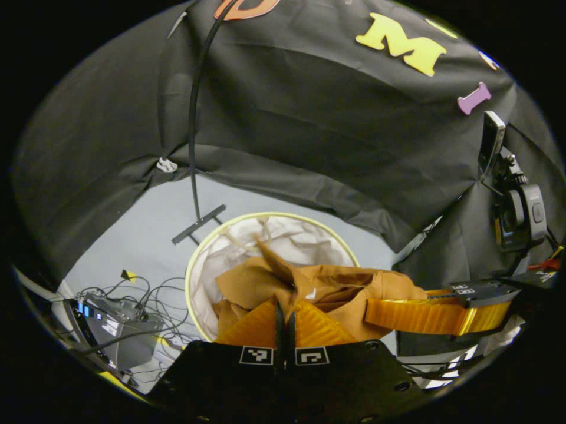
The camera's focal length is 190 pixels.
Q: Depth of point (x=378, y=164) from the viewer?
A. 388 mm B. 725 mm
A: B
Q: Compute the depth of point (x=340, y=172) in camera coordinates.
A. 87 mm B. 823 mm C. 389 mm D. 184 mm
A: B
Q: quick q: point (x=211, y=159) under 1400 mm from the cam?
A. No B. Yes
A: B
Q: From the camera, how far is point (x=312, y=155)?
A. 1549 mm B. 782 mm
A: B
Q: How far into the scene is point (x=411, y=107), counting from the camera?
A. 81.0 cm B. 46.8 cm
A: B
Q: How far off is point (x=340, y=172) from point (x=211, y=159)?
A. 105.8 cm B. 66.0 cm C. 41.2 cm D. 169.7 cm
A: B
